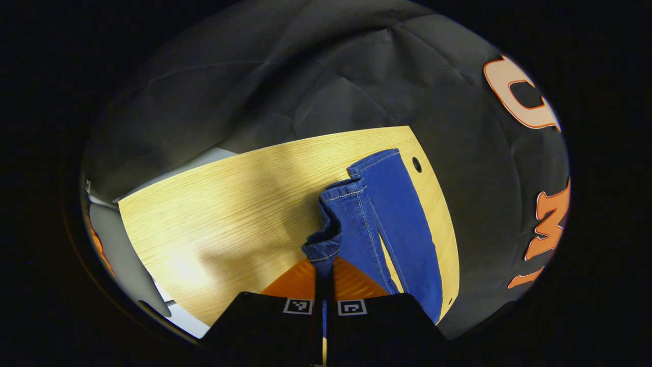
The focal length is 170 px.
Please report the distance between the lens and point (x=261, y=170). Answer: Close to 7.9 inches.
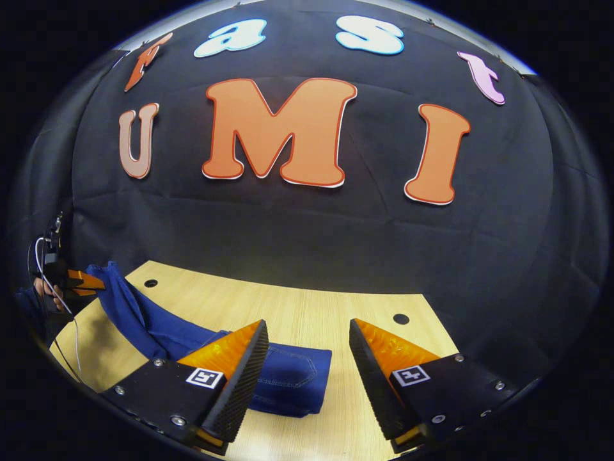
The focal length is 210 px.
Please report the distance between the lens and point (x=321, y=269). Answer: Close to 25.3 inches.
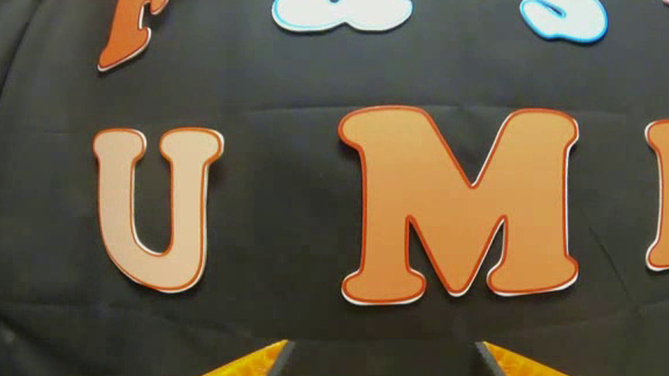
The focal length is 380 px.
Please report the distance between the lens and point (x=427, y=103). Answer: Close to 21.9 inches.
